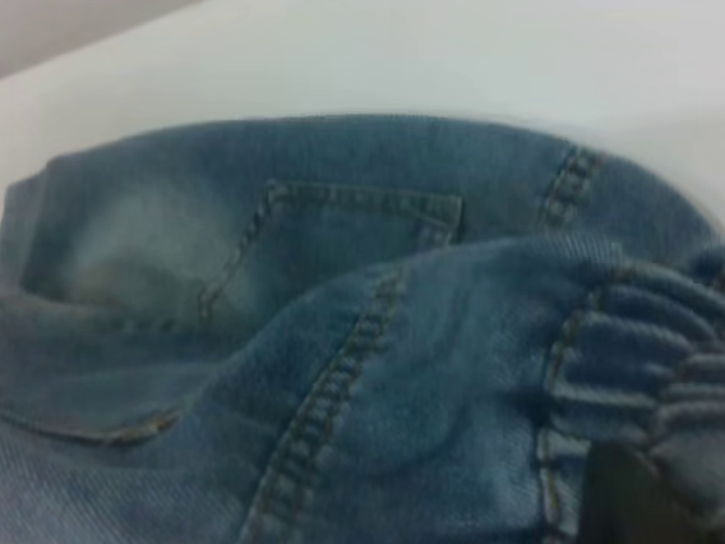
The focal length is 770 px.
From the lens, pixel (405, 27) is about 35 centimeters away.
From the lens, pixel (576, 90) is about 29 centimeters away.
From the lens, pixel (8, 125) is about 62 centimeters away.
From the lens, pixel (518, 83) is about 30 centimeters away.
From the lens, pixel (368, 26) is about 37 centimeters away.
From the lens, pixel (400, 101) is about 34 centimeters away.
